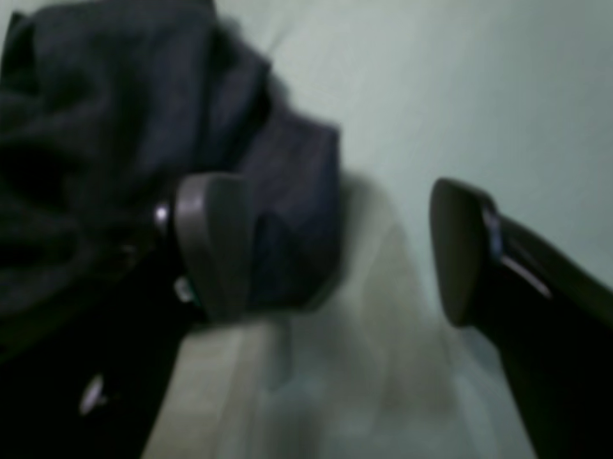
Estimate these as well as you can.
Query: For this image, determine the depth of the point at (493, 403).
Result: Approx. 115 millimetres
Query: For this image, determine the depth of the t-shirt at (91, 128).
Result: Approx. 143 millimetres
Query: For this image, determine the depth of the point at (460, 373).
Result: Approx. 121 millimetres
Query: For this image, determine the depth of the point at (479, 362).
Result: Approx. 121 millimetres
